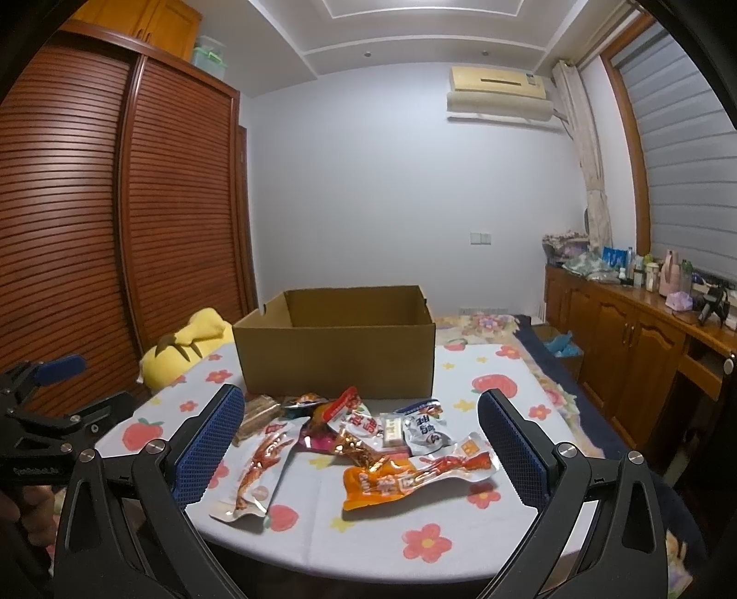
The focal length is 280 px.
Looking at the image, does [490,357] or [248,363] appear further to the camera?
[490,357]

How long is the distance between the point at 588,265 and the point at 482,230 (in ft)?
2.90

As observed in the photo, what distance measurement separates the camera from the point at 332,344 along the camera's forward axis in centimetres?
38.9

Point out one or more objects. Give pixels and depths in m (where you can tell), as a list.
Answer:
- flower-print table (415, 549)
- brown cracker pack (258, 413): 0.354 m
- chicken-foot pack (258, 466): 0.265 m
- yellow plush toy (189, 346): 0.754 m
- silver pouch (426, 426): 0.317 m
- orange pack (392, 482): 0.238 m

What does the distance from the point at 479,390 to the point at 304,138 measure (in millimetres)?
2394

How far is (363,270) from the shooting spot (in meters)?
2.31

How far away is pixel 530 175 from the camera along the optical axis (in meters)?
1.81

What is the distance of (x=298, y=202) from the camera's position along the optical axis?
2259 millimetres

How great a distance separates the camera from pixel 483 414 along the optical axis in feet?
0.33

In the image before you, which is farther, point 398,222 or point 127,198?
point 398,222

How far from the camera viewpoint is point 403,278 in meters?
2.26

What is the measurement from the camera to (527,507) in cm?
19.0

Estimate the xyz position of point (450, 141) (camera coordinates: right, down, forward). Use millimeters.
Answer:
(700, -1280, 1882)

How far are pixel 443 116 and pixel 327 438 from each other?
7.715 feet

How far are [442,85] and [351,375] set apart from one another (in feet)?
7.95

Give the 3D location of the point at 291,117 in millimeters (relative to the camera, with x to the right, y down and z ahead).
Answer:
(-612, -1658, 2056)

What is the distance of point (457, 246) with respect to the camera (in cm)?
210.5

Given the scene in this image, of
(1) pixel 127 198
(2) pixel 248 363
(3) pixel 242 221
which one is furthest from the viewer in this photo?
(3) pixel 242 221
